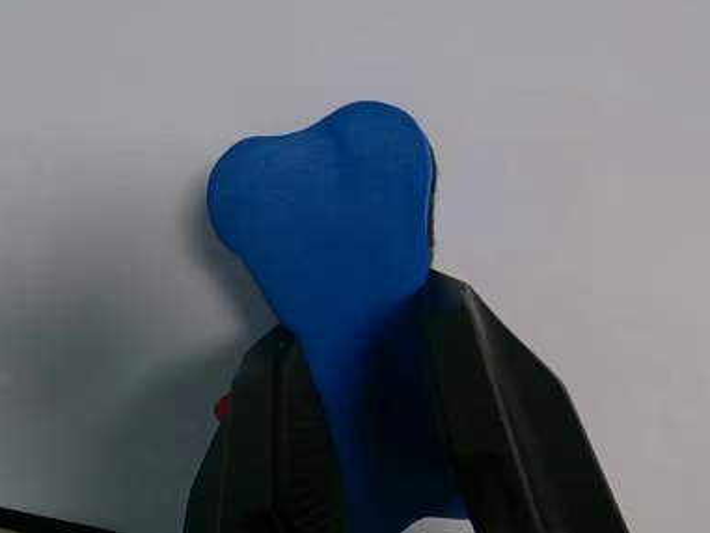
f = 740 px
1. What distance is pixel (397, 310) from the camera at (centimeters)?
Around 12.4 centimeters.
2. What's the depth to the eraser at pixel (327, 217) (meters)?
Around 0.124 meters.
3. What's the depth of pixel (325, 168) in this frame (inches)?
Around 4.9 inches.
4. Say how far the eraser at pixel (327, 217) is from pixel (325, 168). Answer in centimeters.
Around 0.8 centimeters.
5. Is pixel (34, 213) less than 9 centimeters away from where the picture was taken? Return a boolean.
False
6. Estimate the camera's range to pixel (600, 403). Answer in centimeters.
Around 15.8 centimeters.
